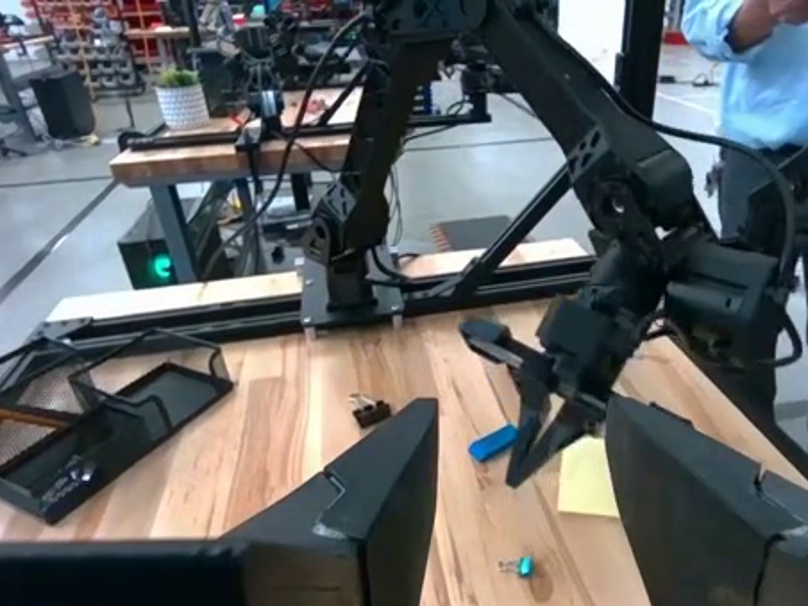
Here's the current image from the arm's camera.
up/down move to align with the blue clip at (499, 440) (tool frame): 0.225m down
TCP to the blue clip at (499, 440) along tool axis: 0.369m
